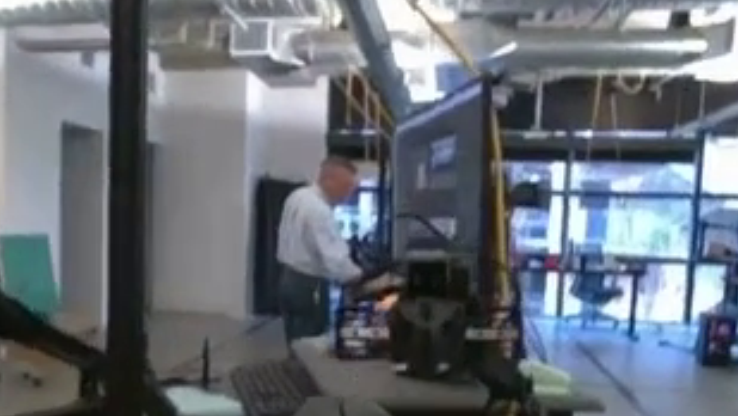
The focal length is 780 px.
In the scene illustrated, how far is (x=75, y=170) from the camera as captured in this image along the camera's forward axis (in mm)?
6084

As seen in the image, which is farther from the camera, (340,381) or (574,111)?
(574,111)

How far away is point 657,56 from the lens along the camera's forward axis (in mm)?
6097

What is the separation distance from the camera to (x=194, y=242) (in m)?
6.12

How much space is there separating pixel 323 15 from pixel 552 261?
2528 mm

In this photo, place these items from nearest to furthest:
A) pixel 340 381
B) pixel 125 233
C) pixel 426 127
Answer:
pixel 125 233, pixel 340 381, pixel 426 127

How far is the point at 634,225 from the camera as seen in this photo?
6234 millimetres

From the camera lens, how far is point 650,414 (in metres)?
5.19

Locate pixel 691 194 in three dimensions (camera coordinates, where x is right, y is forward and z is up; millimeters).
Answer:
(2413, 6231, 75)

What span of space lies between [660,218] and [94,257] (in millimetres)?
4461

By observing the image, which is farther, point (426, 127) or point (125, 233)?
point (426, 127)

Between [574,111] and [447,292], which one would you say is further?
[574,111]

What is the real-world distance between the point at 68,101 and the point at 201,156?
114.8 centimetres

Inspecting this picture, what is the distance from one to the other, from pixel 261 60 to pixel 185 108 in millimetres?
710

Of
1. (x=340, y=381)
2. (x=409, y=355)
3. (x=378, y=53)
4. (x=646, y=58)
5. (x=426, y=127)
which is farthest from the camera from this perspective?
(x=646, y=58)

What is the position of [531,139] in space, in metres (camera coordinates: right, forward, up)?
(1.226, 6.268, 0.503)

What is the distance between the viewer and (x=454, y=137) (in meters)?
1.40

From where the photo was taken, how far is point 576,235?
620.9 centimetres

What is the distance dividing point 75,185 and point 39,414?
214.95 inches

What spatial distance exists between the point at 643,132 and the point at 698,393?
199.4cm

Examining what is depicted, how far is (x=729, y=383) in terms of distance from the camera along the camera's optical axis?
5.93 m

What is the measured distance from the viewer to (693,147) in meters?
6.28

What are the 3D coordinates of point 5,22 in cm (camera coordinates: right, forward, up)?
(-260.2, 544.7, 132.8)
